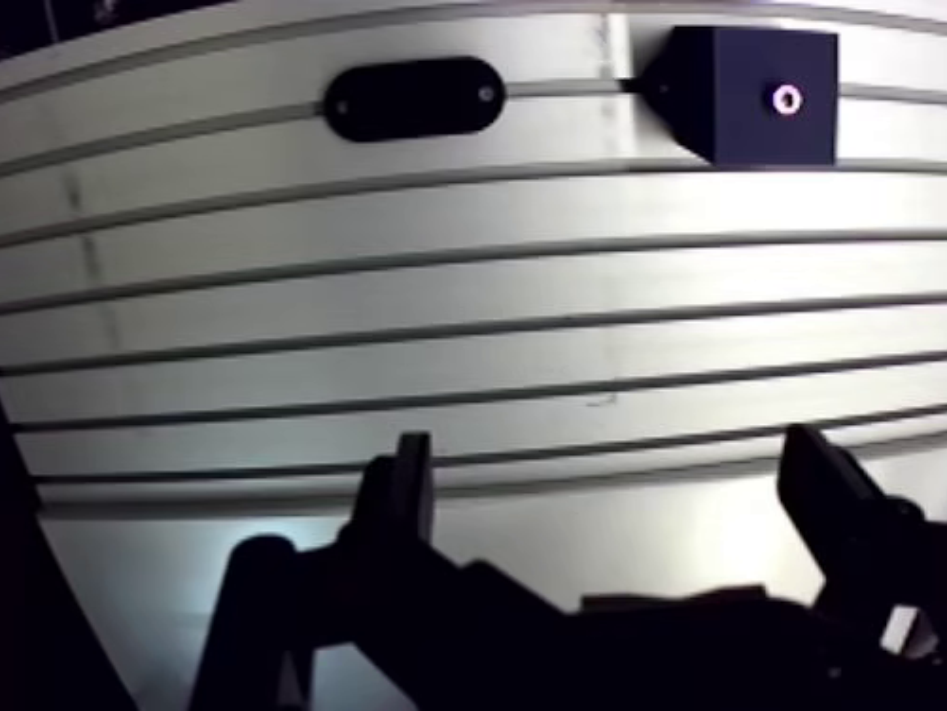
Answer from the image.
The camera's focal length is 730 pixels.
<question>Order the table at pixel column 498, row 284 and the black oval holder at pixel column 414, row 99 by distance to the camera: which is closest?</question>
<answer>The black oval holder is closest.</answer>
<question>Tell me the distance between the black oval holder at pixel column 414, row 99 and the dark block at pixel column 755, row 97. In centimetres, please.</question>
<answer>roughly 18.6 cm</answer>
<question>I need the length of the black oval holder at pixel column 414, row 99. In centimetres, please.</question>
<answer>10.7 cm, roughly.</answer>
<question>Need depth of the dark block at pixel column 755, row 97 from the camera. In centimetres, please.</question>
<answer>I'd estimate 33.9 cm.</answer>
